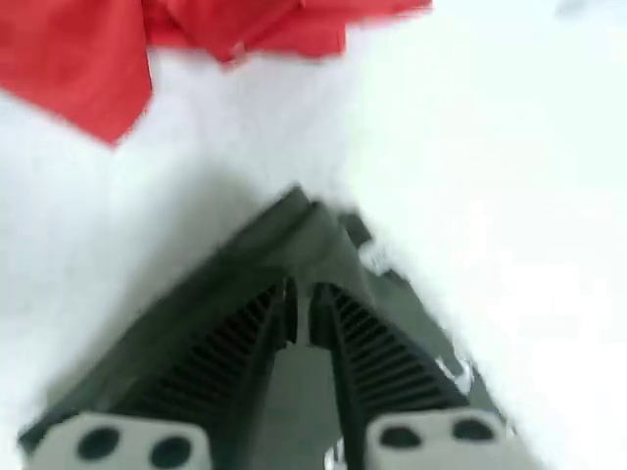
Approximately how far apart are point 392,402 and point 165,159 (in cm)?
14.6

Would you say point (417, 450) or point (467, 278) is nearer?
point (417, 450)

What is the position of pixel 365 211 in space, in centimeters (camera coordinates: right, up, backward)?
(1.9, 1.1, -19.3)

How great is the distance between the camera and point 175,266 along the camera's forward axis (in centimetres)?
18.4

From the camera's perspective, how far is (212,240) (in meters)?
0.19

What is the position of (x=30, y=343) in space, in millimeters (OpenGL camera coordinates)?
(-116, -43, -176)

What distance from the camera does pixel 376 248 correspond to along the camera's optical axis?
0.19 meters

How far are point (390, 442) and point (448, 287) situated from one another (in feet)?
0.42

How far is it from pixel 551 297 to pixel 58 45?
0.22 meters

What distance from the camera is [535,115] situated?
20.5 cm

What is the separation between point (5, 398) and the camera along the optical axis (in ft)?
0.57

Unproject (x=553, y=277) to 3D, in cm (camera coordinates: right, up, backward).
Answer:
(10.2, -1.9, -19.8)

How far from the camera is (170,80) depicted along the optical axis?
192 mm

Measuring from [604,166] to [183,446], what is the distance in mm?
214

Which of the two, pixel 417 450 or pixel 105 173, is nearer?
pixel 417 450

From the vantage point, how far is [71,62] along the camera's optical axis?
163 millimetres

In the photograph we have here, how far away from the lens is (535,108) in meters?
0.20

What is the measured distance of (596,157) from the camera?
20.5 centimetres

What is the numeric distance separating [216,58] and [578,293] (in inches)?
7.26

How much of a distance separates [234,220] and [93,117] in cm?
6.7
